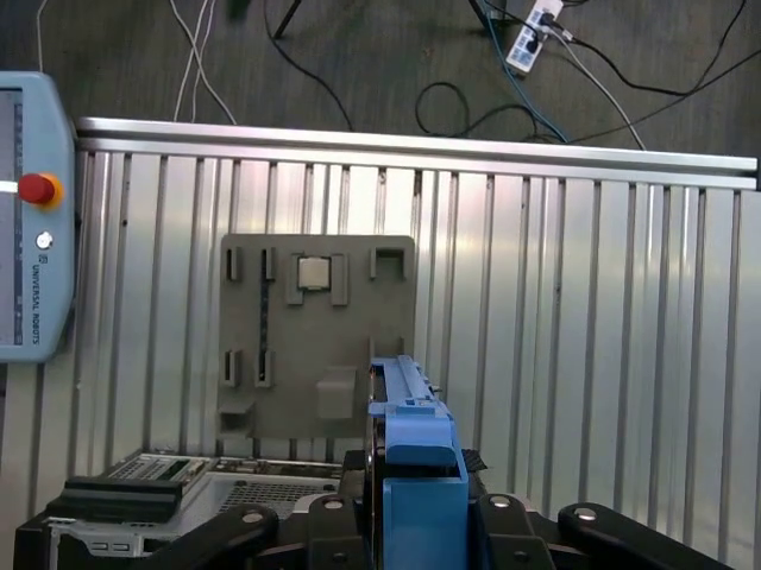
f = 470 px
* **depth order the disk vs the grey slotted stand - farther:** the grey slotted stand
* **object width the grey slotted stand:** 208 mm
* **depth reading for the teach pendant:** 473 mm
